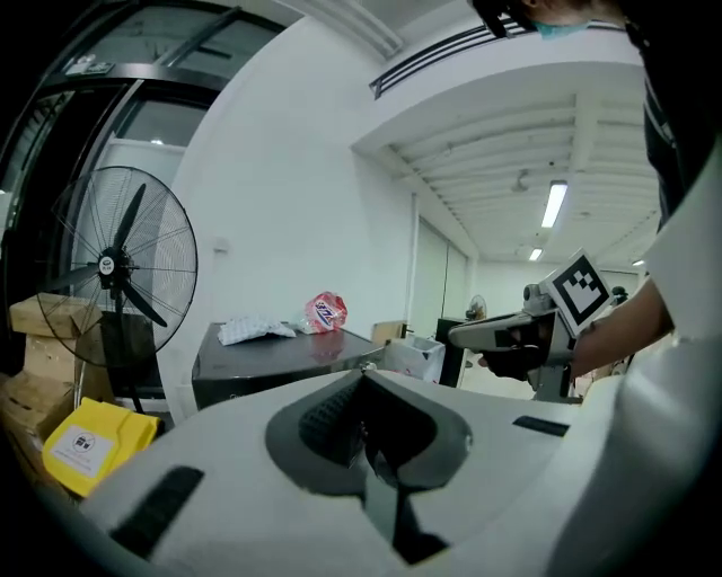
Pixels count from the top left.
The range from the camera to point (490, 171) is 5.2ft.
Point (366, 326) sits 5.6ft from the camera.
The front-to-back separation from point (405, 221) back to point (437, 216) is 2.4ft.
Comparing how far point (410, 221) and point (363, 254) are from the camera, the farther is point (410, 221).
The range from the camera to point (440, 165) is 5.7ft.
